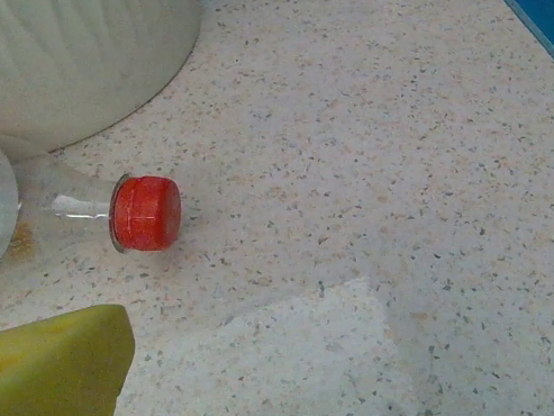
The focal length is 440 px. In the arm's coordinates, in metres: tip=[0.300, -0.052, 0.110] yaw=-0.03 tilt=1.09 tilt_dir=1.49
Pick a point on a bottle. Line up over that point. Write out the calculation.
Bottle: pixel (41, 208)
Going straight down, the gripper lands at: (326, 398)
Gap right in the image ~ -0.122 m
Gap up in the image ~ 0.065 m
Image right, in the arm's axes = (cos(yaw), sin(yaw)) = (cos(-0.03), sin(-0.03)) = (1.000, -0.030)
Image up, in the arm's axes = (-sin(yaw), cos(yaw)) = (0.030, 1.000)
Move = gap right * image right + gap up * image up = -0.122 * (1.000, -0.030) + 0.065 * (0.030, 1.000) = (-0.120, 0.069) m
Target = tip + move = (0.300, -0.052) + (-0.120, 0.069) = (0.180, 0.017) m
Distance to move = sqrt((-0.120)**2 + 0.069**2) = 0.138 m
Lined up already (within 0.02 m)? 0.138 >= 0.02, so no
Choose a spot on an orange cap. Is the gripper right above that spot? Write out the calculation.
Orange cap: pixel (145, 217)
Going straight down, the gripper lands at: (326, 398)
Gap right in the image ~ -0.072 m
Gap up in the image ~ 0.055 m
Image right, in the arm's axes = (cos(yaw), sin(yaw)) = (cos(-0.03), sin(-0.03)) = (1.000, -0.030)
Image up, in the arm's axes = (-sin(yaw), cos(yaw)) = (0.030, 1.000)
Move = gap right * image right + gap up * image up = -0.072 * (1.000, -0.030) + 0.055 * (0.030, 1.000) = (-0.070, 0.057) m
Target = tip + move = (0.300, -0.052) + (-0.070, 0.057) = (0.230, 0.005) m
Distance to move = sqrt((-0.070)**2 + 0.057**2) = 0.090 m
Lined up (within 0.02 m)? 0.090 >= 0.02, so no
